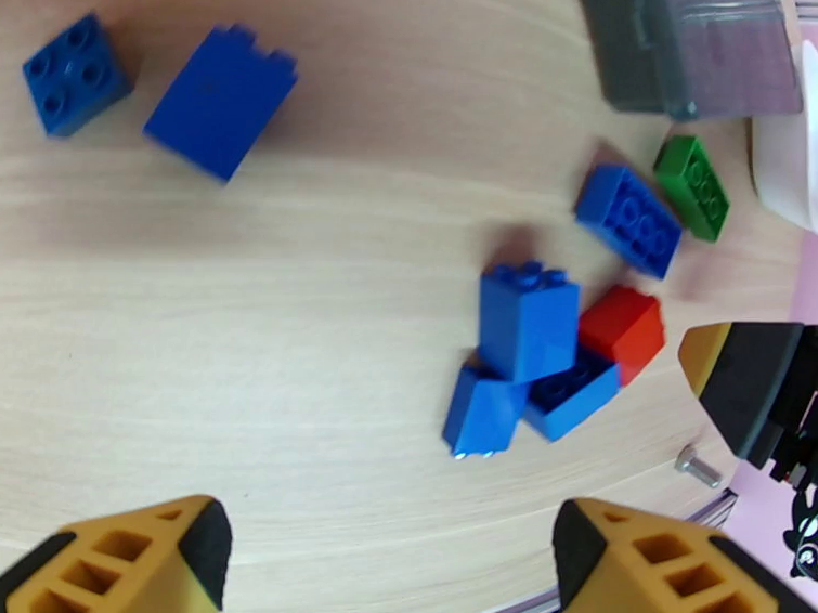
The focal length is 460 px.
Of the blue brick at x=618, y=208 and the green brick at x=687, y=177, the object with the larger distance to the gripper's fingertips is the green brick.
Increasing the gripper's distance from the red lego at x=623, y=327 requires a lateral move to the left.
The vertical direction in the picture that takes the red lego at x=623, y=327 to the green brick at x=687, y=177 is up.
